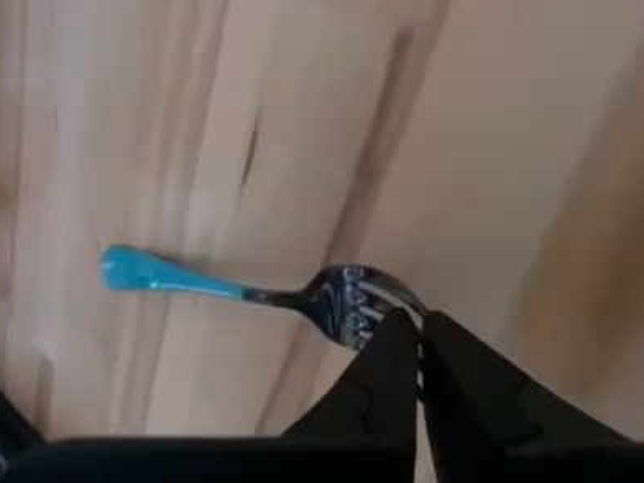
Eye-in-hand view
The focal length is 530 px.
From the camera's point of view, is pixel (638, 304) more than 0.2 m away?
no
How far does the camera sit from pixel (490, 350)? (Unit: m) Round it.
0.08 m
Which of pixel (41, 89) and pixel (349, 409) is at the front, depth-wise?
pixel (349, 409)
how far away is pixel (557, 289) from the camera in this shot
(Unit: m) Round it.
0.12 m
